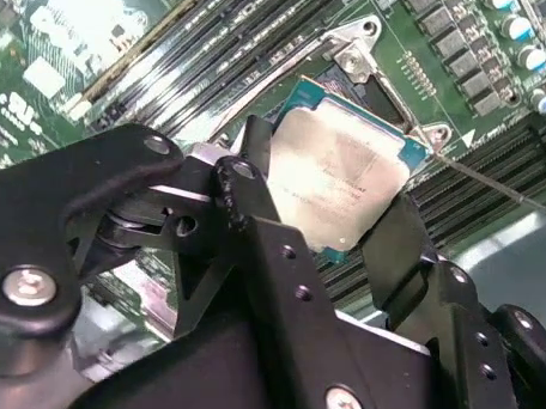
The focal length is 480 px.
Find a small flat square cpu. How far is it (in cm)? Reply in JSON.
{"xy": [343, 165], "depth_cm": 14.1}
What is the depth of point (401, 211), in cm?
14.3
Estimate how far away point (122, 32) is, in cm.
18.6
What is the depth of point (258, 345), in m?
0.072
